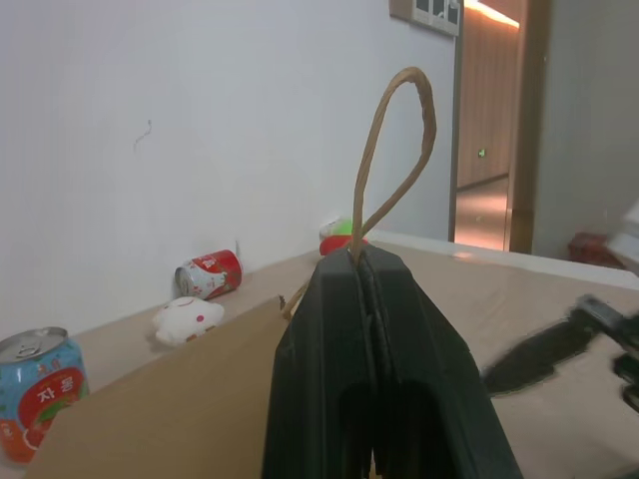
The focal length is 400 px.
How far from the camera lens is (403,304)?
0.07 meters

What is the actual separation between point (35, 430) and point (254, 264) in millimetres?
451

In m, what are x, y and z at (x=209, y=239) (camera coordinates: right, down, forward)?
(-0.184, -0.002, 0.654)

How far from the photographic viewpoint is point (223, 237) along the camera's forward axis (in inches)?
26.48

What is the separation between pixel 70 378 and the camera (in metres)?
0.30

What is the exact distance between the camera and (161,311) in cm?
47.6

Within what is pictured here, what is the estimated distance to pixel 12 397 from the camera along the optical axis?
0.916 feet

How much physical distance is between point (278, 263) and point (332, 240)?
115mm

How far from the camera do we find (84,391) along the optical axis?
32.0 cm

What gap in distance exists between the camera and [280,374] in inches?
2.52

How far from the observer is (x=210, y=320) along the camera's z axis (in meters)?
0.47

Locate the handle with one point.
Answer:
(395, 149)

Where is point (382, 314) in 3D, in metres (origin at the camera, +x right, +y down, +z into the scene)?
(0.010, 0.012, 0.065)

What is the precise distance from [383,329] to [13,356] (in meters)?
0.33
